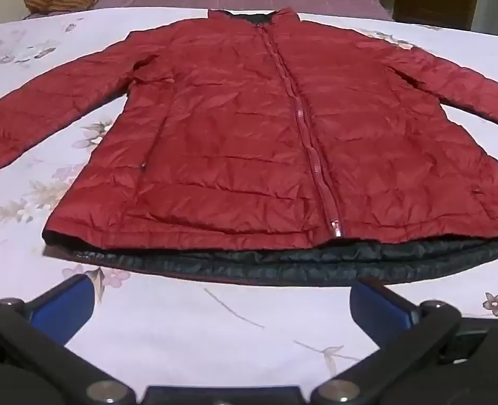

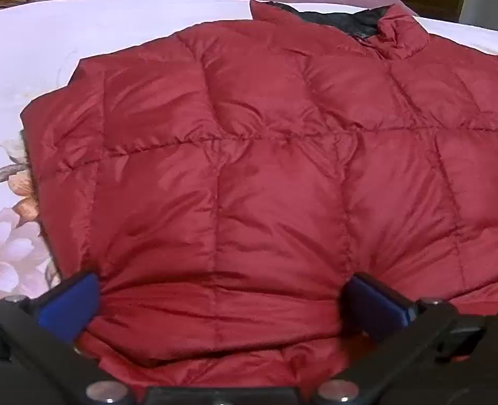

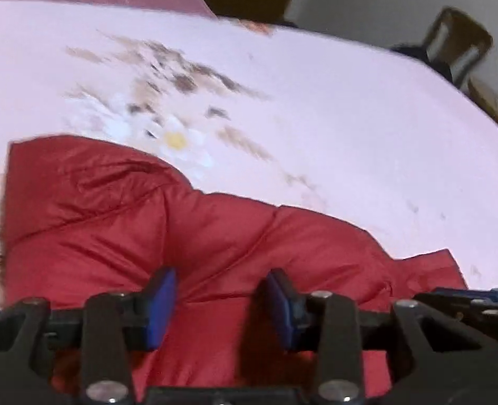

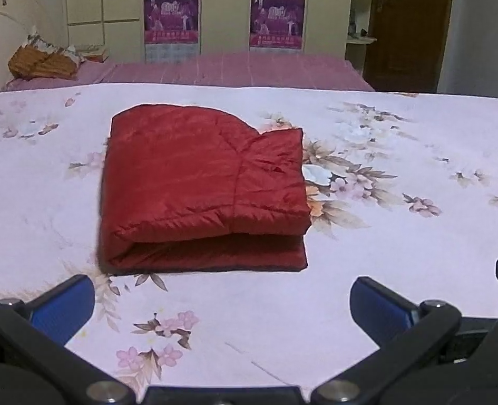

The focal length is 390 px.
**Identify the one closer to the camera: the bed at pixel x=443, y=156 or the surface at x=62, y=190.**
surface at x=62, y=190

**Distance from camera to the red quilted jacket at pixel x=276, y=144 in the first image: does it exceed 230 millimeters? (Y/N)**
Y.

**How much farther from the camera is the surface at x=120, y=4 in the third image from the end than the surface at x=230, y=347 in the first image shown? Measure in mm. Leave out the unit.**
134

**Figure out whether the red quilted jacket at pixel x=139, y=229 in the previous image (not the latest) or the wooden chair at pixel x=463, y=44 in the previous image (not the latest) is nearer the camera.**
red quilted jacket

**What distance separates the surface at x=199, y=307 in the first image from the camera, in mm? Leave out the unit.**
270

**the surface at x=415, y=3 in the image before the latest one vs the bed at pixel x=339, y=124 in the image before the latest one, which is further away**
surface at x=415, y=3 in the image before the latest one

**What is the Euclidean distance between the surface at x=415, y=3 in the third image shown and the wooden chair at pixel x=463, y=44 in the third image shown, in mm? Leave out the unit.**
496

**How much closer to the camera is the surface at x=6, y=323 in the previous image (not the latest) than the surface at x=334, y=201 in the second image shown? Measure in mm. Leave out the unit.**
89

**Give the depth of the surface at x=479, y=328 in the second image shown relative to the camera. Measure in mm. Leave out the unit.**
84

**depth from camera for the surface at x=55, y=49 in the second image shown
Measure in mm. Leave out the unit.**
300

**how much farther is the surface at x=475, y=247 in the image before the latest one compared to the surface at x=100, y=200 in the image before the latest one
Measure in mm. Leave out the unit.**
191

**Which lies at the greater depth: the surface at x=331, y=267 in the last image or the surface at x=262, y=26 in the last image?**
surface at x=262, y=26 in the last image

